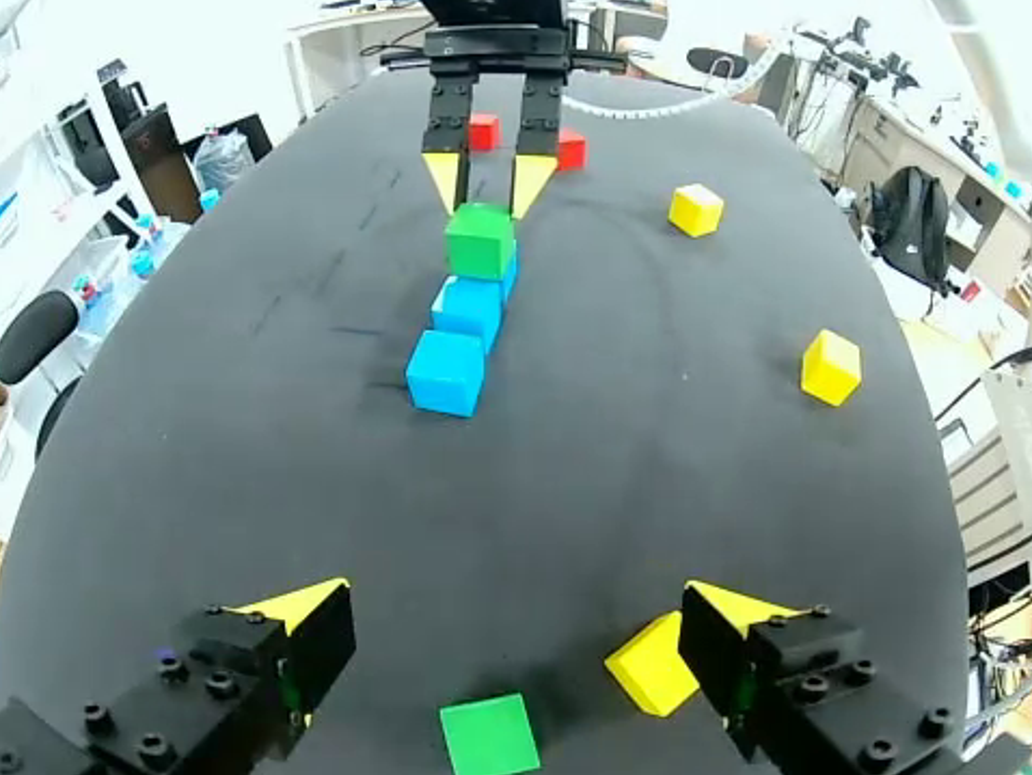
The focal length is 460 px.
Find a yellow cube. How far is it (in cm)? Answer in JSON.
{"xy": [832, 370], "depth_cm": 22.1}
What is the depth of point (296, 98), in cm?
209.6
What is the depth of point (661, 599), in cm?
18.5
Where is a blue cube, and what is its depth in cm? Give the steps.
Position in the image: (443, 368)
Endpoints: (437, 412), (453, 333)
Apparent size = sqrt((453 - 437)^2 + (412 - 333)^2) = 81 px
Real size: about 4.0 cm
Depth = focal length * real size / apparent size = 460 * 4.0 / 81 = 22.7 cm
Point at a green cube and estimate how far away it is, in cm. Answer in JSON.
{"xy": [491, 745], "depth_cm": 13.0}
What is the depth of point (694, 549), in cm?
19.7
